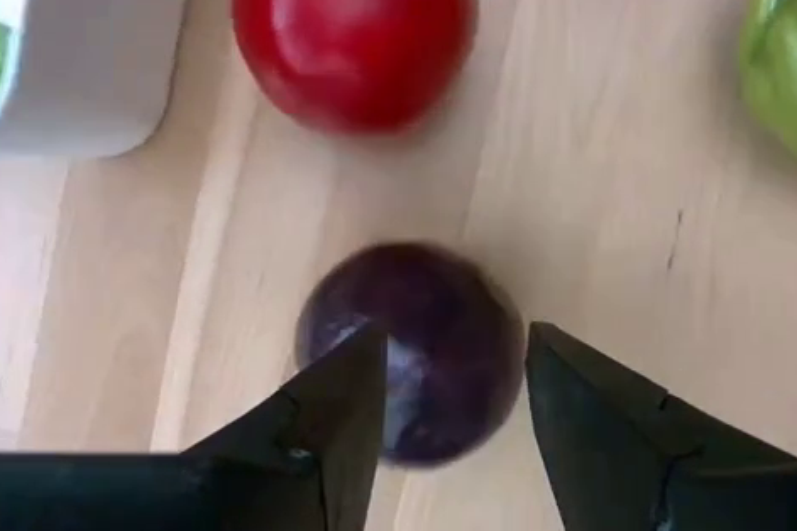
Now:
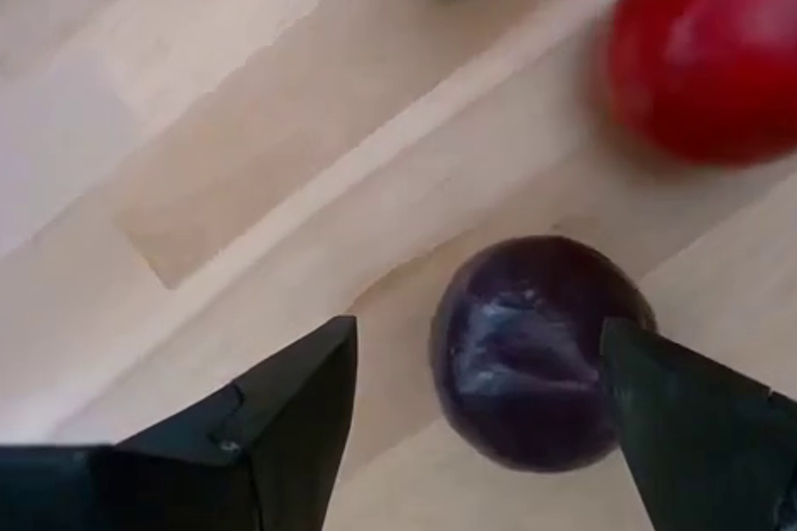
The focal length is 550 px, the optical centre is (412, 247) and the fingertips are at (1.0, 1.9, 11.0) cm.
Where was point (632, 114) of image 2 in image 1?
[330, 125]
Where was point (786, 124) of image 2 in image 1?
[434, 50]
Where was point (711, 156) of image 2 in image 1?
[411, 111]
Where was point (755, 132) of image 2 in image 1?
[418, 74]
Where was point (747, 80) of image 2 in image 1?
[372, 46]
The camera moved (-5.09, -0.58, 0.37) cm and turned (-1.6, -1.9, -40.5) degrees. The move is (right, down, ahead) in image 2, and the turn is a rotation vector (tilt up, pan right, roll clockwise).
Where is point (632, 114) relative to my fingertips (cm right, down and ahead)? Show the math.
In image 1: (330, 125)
Lens distortion: small
Corrected for the turn = (330, 125) rotated by (1.6, 1.9, 40.5) degrees = (451, 92)
Parallax in x = 451 - 632 = -181 px
Pixels from centre = 451 - 412 = 39 px
Depth = (focal length × move right - pixels from centre × move ahead) / parallax = (550 × (-5.09) - 39 × 0.37) / (-181) = (-2799.5 - 14.43) / (-181) = -2813.93 / (-181) = 15.5 cm
Right of the camera = (x - centre x) × depth / focal length = (632 - 412) × 15.5 / 550 = 6.2 cm
Down from the camera = (y - centre y) × depth / focal length = (114 - 247) × 15.5 / 550 = -3.7 cm
Offset = (right, down, depth) - fingertips = (6.2, -3.7, 15.5) - (1.0, 1.9, 11.0) = (5.2, -5.6, 4.5) cm
If I closed now, would that point be between the fingertips? no
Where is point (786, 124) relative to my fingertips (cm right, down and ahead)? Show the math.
In image 1: (434, 50)
Lens distortion: small
Corrected for the turn = (434, 50) rotated by (1.6, 1.9, 40.5) degrees = (581, 101)
Parallax in x = 581 - 786 = -205 px
Pixels from centre = 581 - 412 = 169 px
Depth = (focal length × move right - pixels from centre × move ahead) / parallax = (550 × (-5.09) - 169 × 0.37) / (-205) = (-2799.5 - 62.53) / (-205) = -2862.03 / (-205) = 14.0 cm
Right of the camera = (x - centre x) × depth / focal length = (786 - 412) × 14.0 / 550 = 9.5 cm
Down from the camera = (y - centre y) × depth / focal length = (124 - 247) × 14.0 / 550 = -3.1 cm
Offset = (right, down, depth) - fingertips = (9.5, -3.1, 14.0) - (1.0, 1.9, 11.0) = (8.5, -5.0, 3.0) cm
If I closed now, would that point be between the fingertips? no
